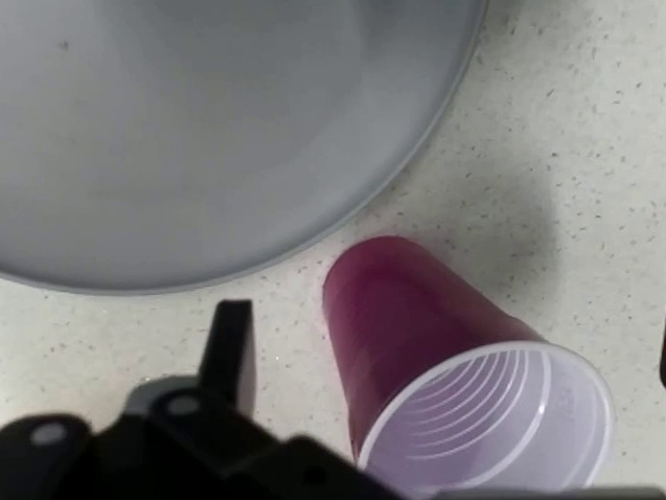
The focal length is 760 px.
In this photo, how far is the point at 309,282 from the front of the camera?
0.347m

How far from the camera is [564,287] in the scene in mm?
386

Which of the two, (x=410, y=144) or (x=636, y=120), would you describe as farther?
(x=636, y=120)

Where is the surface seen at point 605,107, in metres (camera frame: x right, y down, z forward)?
(0.123, -0.064, 0.346)

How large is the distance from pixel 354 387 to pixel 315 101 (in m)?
0.114

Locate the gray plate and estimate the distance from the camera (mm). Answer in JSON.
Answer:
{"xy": [110, 154], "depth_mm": 293}

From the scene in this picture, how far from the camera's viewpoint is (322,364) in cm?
36.8

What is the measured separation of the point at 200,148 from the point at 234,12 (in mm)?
54

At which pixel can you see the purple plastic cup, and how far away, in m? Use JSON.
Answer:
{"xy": [450, 363], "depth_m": 0.232}

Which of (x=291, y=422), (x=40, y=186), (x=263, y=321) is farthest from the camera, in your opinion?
(x=291, y=422)

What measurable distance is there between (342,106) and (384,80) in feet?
0.065

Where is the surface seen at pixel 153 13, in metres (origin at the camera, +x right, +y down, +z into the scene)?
(-0.065, -0.086, 0.275)

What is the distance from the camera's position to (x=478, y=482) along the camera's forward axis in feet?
0.974

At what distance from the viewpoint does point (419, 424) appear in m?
0.322

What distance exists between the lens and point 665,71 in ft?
1.135

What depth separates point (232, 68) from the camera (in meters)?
0.291

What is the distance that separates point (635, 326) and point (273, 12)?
0.257 meters

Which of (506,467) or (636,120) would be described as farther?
(636,120)

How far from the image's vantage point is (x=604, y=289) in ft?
1.290
